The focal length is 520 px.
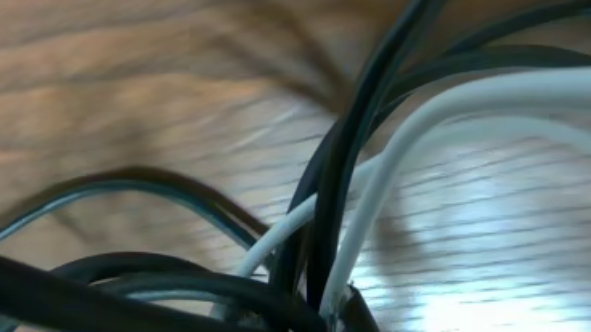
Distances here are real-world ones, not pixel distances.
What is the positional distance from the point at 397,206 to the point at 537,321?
0.047m

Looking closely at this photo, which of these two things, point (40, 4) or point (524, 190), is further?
point (40, 4)

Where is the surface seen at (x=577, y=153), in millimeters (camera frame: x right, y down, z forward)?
(65, -3, 121)

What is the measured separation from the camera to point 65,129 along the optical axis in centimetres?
16.6

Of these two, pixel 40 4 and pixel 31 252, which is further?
pixel 31 252

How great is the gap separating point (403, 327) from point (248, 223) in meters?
0.054

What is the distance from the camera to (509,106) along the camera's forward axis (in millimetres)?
123

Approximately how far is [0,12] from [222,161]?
86 mm

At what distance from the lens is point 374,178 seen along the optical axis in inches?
5.45

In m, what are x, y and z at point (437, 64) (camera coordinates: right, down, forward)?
(0.034, -0.024, 0.124)

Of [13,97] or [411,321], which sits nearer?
[411,321]

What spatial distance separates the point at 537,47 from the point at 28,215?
0.167 m

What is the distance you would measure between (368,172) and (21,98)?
0.377 ft

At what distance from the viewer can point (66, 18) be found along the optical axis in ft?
0.501

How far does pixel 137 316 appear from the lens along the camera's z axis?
0.063 metres

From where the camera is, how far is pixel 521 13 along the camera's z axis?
0.381ft

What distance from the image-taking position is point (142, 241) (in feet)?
0.556

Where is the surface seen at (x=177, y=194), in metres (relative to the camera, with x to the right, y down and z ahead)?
(-0.036, 0.009, 0.158)

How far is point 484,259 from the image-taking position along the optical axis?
5.34 inches

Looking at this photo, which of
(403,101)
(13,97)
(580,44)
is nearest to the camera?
(580,44)

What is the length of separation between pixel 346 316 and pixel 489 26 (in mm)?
78

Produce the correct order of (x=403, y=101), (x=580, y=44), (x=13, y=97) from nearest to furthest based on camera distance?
(x=580, y=44)
(x=403, y=101)
(x=13, y=97)

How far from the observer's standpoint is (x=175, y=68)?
147 mm
